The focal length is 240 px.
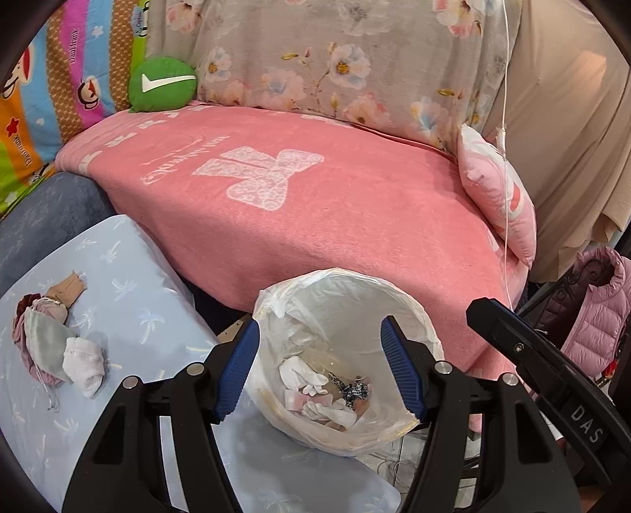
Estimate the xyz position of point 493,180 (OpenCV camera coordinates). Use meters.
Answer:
(0.418, -0.187, 0.458)

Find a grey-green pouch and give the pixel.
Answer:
(45, 343)

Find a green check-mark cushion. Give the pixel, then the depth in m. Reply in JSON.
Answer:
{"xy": [166, 89], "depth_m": 0.725}

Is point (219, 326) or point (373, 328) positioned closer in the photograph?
point (373, 328)

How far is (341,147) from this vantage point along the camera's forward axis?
2.077 ft

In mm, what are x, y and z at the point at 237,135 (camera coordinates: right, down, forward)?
(-234, -343, 593)

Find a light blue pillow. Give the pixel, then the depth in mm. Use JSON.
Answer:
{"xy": [130, 284], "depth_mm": 277}

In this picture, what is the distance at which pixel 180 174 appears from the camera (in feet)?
1.349

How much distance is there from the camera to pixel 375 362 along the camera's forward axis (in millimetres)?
427

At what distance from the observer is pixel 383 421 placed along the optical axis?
272 millimetres

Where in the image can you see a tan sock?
(67,290)

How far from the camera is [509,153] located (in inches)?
25.09

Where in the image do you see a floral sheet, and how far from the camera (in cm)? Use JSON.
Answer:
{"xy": [355, 51], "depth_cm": 60.3}

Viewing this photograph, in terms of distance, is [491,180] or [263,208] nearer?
[263,208]

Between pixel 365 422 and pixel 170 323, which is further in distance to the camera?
pixel 365 422

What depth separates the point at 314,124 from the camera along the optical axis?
2.462 feet

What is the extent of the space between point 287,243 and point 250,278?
11.1 centimetres

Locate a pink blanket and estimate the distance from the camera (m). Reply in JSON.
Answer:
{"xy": [315, 221], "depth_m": 0.389}

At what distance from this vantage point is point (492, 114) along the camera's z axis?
1.891ft

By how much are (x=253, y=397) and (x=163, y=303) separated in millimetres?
179

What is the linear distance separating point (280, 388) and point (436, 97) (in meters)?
0.966

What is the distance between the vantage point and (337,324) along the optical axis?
1.422 ft

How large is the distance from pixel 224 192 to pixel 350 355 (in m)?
0.389
